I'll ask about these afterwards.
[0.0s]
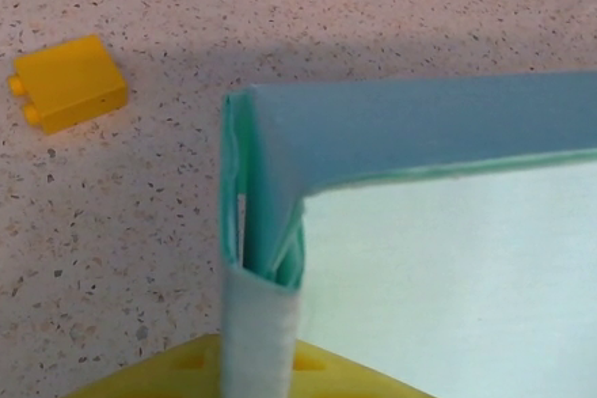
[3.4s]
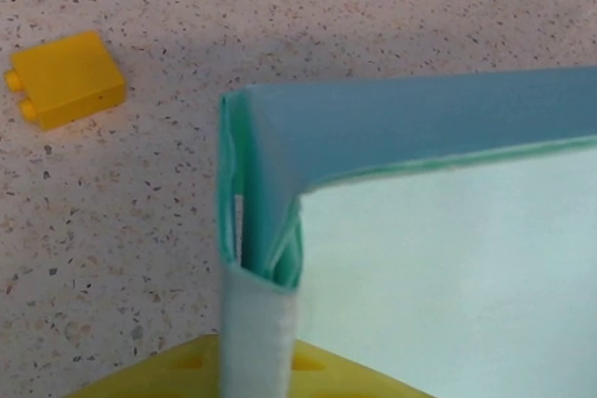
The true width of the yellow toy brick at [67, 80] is 4 cm.
